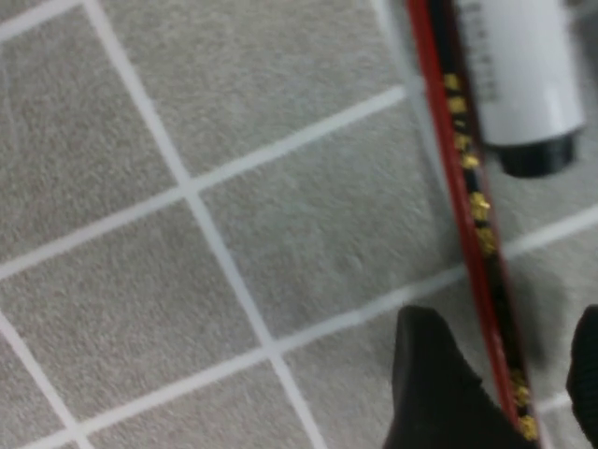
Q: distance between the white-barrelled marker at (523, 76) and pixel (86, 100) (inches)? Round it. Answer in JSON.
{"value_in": 3}
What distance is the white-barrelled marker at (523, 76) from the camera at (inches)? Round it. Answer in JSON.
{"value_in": 4}
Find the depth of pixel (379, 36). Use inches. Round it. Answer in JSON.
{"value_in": 4}
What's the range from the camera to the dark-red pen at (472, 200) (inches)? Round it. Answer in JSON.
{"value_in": 4}
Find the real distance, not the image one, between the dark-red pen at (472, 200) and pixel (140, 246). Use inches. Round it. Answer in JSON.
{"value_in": 3}
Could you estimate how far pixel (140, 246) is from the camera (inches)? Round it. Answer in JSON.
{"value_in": 5}
